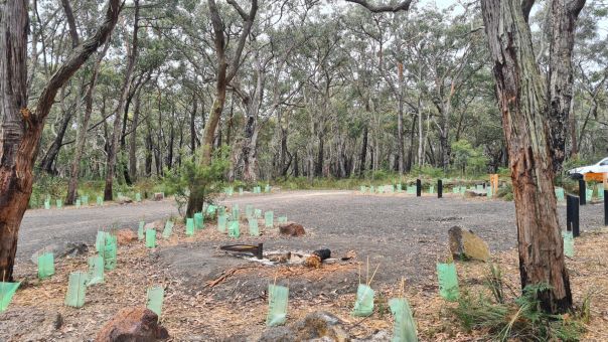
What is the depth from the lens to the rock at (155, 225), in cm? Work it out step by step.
Edges: (144, 224), (164, 226)
Actual size across the line of sight: about 36.3 cm
Apparent size = sqrt((164 - 144)^2 + (226 - 224)^2) = 20 px
Focal length: about 420 px
Distance from the camera = focal length * actual size / apparent size = 420 * 36.3 / 20 = 762.3 cm
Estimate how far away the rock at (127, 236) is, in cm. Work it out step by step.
Edges: (116, 236), (137, 236)
Actual size across the line of sight: about 33.9 cm
Apparent size = 137 - 116 = 21 px
Distance from the camera = focal length * actual size / apparent size = 420 * 33.9 / 21 = 678.0 cm
